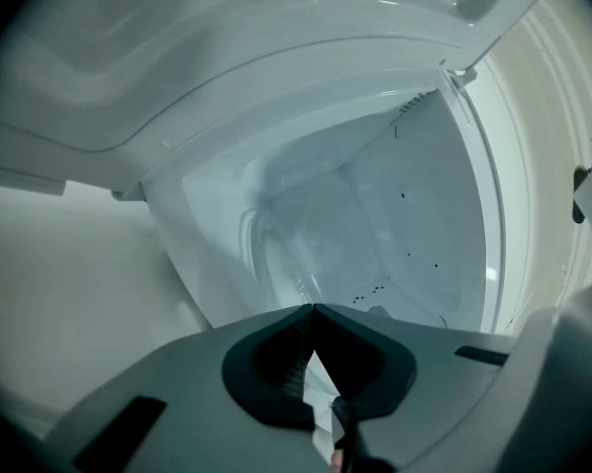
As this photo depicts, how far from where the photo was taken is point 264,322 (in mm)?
80

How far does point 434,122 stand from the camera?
0.08 m

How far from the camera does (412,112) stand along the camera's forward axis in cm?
8.9

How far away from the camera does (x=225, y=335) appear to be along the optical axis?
6.6cm

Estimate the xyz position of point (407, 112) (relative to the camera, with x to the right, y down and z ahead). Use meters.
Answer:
(0.090, -0.102, 0.093)

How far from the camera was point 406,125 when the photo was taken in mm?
103

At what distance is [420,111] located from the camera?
0.08m

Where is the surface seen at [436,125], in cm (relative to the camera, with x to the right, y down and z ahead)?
(10.3, -8.2, 7.7)

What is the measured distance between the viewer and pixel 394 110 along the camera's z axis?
9.1 cm

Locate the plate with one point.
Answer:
[270, 242]

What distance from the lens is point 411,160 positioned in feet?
0.40
